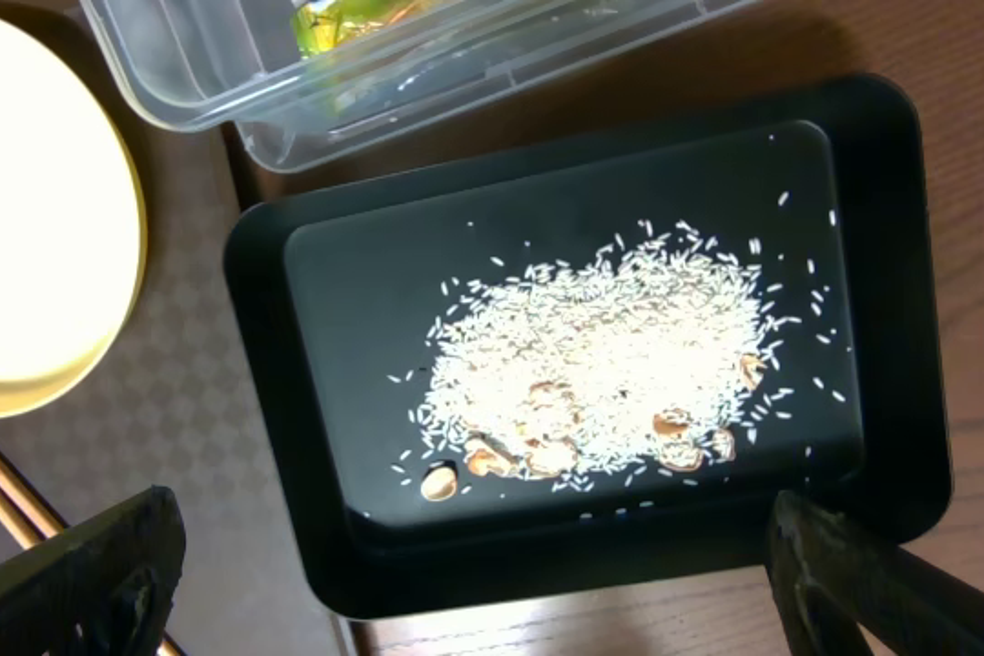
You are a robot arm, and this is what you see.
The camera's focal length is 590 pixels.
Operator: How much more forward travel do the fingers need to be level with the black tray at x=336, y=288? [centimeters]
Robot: 18.6
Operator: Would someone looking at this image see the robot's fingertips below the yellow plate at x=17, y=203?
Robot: yes
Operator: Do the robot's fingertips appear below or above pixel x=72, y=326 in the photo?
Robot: below
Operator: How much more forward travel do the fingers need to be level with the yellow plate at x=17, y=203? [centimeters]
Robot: 20.5
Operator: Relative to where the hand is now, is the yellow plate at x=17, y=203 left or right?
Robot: left
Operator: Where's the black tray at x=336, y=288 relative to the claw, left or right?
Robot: left
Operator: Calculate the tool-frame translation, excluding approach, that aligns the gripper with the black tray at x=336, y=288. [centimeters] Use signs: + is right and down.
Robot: -6.2, 2.8
